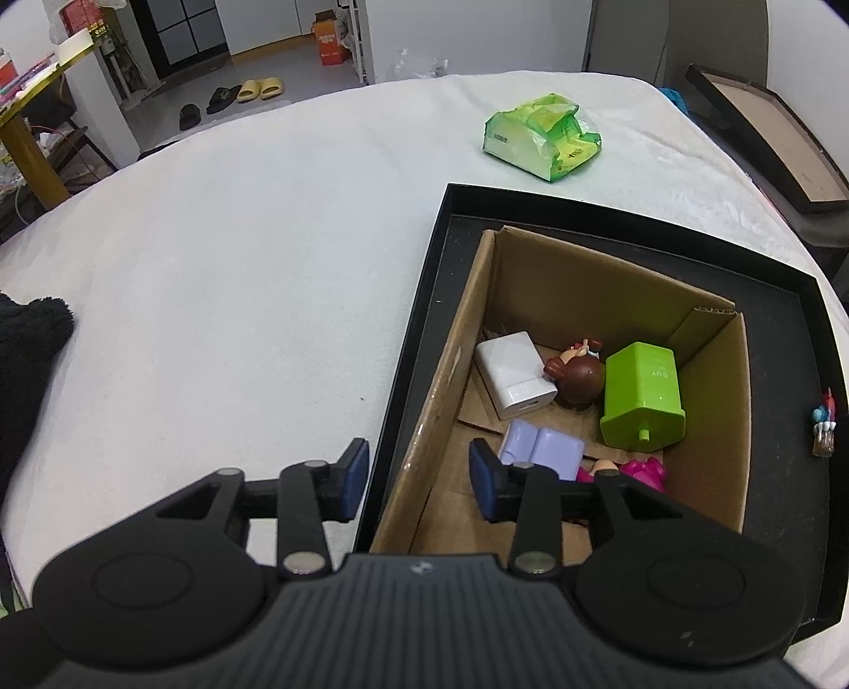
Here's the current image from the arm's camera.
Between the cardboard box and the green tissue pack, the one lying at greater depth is the green tissue pack.
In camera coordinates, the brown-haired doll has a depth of 22 cm.
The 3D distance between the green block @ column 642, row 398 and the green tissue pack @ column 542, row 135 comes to 30 cm.
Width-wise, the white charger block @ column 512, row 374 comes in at 4 cm.
